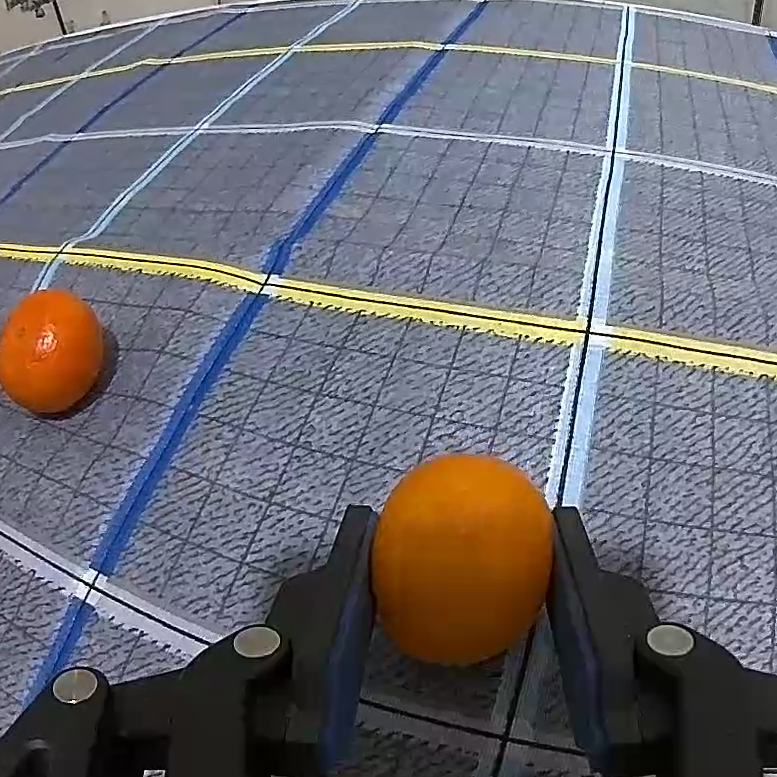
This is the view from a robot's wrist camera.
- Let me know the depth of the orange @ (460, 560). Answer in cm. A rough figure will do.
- approx. 9 centimeters
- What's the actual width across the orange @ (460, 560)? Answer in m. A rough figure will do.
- approx. 0.03 meters
